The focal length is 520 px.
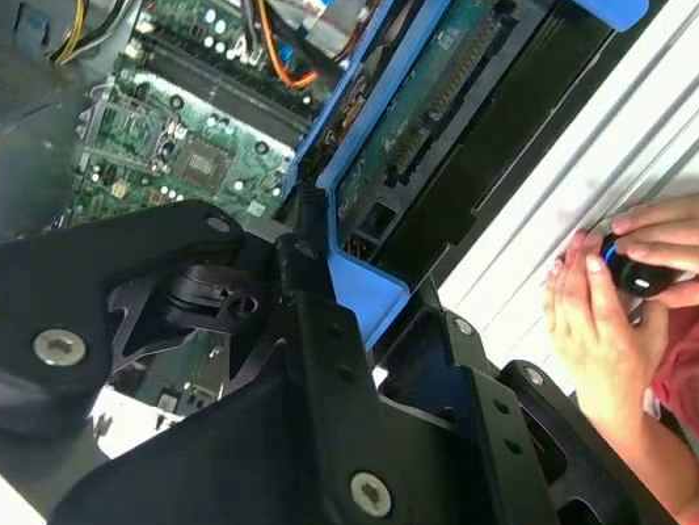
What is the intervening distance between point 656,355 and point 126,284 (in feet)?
1.703

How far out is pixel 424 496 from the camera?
2.96 inches

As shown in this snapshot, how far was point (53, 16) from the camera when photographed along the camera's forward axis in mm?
380

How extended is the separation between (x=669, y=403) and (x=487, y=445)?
82.8cm

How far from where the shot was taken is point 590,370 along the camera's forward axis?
502 mm

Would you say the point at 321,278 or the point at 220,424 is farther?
the point at 321,278

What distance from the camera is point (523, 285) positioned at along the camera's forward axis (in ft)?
1.682

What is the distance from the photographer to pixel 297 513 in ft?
0.209

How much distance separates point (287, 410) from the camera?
7.6 centimetres

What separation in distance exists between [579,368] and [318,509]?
1.675ft

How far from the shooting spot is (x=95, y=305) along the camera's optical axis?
73 millimetres

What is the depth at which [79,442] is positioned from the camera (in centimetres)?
6.5

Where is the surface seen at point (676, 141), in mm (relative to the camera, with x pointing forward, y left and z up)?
(442, -270, 100)

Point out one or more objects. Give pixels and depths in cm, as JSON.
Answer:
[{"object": "disk", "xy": [429, 101], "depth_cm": 12.0}]

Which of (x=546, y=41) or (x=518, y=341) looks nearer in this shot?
(x=546, y=41)

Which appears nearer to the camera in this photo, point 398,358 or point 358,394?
point 358,394

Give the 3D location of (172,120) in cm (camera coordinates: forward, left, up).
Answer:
(40.9, 14.1, 11.4)

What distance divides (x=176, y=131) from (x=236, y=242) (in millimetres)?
342
